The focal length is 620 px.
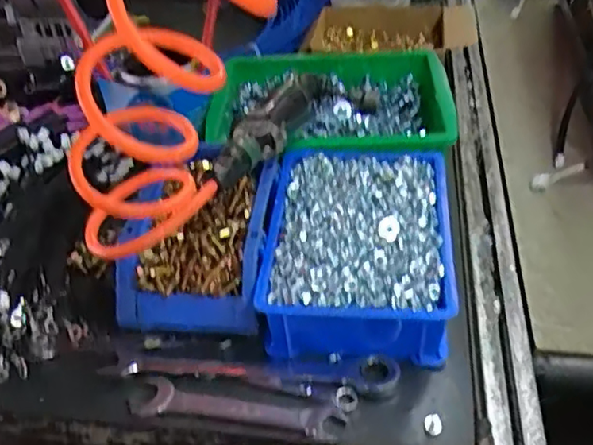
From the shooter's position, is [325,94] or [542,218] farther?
[325,94]

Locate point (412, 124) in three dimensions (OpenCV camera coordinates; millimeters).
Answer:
(125, -106, 663)

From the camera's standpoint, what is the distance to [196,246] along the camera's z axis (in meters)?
0.505

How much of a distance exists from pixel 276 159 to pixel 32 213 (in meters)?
0.272

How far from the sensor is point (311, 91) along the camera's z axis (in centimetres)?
67.0

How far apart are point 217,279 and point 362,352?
0.128 metres

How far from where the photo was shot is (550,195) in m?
0.620

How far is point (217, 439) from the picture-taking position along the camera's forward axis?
44.3cm

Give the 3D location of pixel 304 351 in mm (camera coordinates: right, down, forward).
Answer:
(6, 100, 478)

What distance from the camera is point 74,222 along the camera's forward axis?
23.88 inches

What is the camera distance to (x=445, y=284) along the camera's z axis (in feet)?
1.486

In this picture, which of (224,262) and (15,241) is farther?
(15,241)

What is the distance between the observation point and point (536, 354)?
1.644 feet

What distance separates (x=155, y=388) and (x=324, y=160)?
0.244m

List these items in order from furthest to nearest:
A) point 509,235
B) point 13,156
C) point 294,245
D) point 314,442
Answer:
1. point 13,156
2. point 509,235
3. point 294,245
4. point 314,442

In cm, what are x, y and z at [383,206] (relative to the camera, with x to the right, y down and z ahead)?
(7.2, -1.4, 51.1)

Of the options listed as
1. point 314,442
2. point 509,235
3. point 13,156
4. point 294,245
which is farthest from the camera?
point 13,156

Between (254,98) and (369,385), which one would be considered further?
(254,98)

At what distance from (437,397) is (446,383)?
15mm

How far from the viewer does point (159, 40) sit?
0.354 m

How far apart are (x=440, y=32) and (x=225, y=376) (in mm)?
559

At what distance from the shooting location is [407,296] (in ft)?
1.470

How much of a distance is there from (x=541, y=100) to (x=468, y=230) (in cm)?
28.1
